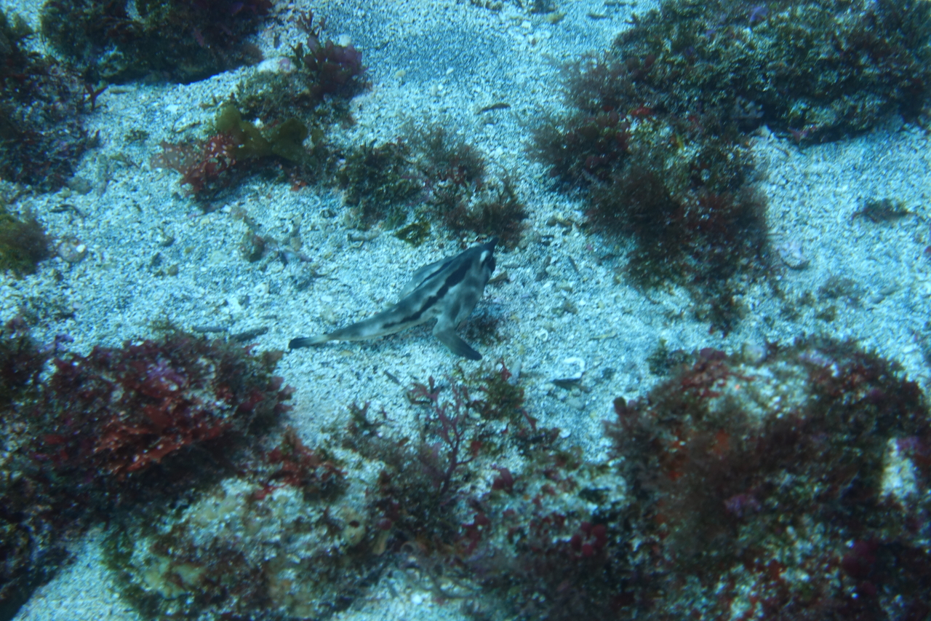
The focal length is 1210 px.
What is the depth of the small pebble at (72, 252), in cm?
141.8
